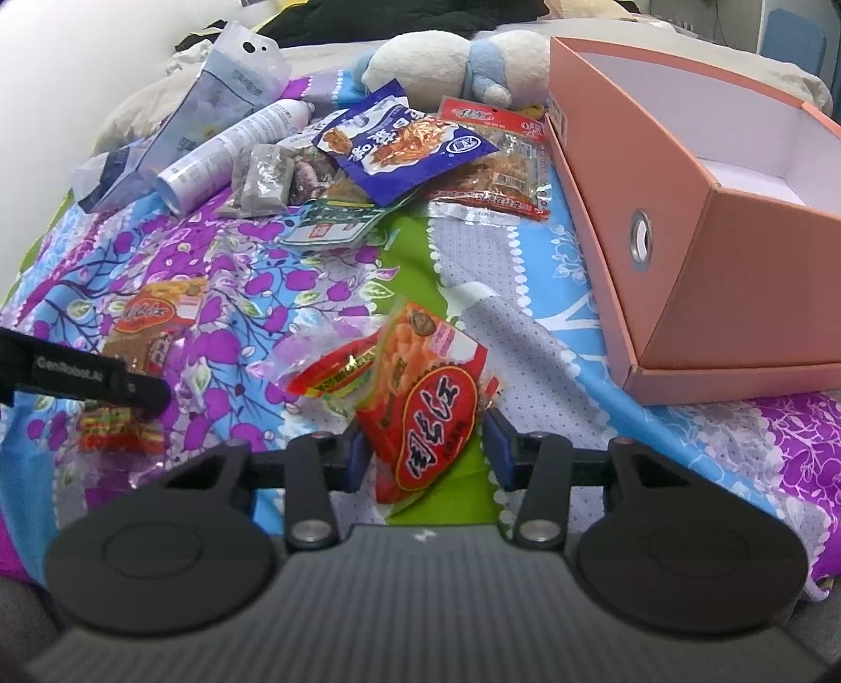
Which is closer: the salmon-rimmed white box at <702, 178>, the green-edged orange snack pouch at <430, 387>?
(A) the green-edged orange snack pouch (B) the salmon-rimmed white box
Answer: B
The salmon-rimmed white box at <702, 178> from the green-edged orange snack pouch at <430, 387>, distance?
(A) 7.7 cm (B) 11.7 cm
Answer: B
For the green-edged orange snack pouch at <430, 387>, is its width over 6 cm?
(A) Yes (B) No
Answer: B
